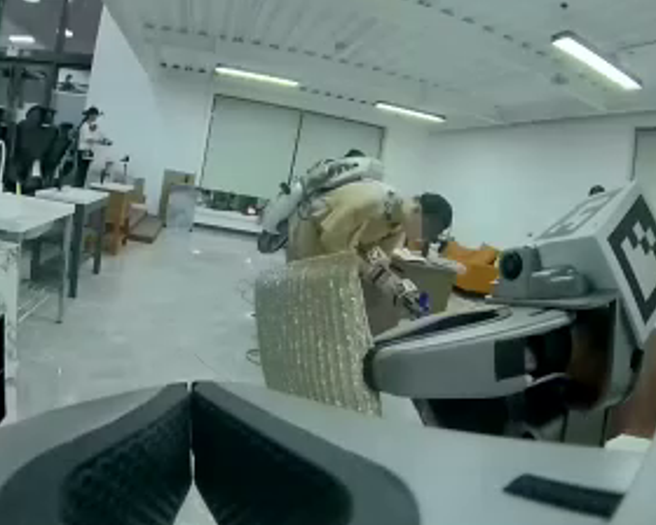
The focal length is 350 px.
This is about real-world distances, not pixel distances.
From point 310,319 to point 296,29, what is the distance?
437.6 centimetres

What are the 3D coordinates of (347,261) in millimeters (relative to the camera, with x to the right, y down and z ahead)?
(11, -1, 197)

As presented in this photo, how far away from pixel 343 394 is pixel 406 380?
1.36 inches

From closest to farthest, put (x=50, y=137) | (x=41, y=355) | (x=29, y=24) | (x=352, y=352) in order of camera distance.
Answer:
1. (x=352, y=352)
2. (x=41, y=355)
3. (x=50, y=137)
4. (x=29, y=24)

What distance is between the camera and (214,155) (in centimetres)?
510.0

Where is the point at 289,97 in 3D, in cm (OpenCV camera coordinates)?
(-47.0, -253.8, 522.8)

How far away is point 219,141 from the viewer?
506.8 cm

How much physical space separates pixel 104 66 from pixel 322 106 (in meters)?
3.536

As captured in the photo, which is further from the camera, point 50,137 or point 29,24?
point 29,24

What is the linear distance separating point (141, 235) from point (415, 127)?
15.645ft

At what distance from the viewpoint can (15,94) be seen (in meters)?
4.024

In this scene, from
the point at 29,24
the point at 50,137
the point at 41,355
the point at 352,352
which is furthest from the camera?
the point at 29,24

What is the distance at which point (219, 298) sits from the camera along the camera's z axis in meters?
3.219

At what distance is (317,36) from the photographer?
12.524 feet

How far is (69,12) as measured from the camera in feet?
12.908

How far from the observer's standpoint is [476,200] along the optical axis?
5.937 meters

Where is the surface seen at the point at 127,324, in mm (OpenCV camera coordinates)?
(-1320, 468, 2162)

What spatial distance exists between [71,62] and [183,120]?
232.0 cm

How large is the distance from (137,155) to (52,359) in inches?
163.71

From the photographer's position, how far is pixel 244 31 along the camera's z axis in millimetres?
3751

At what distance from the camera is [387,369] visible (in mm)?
193

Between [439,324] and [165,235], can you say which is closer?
[439,324]

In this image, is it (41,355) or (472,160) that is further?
(472,160)
